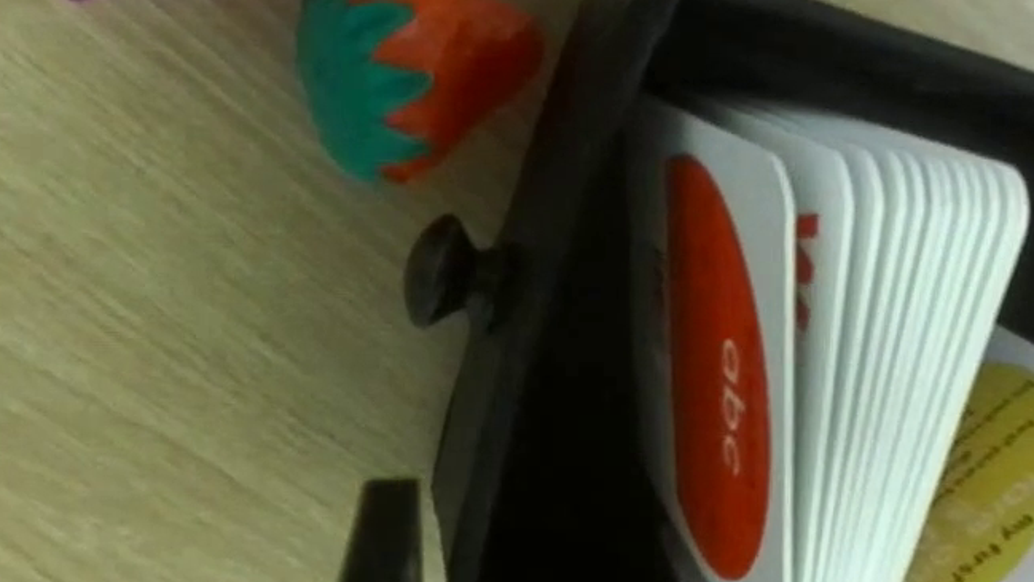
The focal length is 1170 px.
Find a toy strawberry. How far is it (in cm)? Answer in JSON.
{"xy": [454, 66], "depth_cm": 22.5}
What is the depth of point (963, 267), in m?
0.177
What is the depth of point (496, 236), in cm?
27.7
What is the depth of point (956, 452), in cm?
23.2
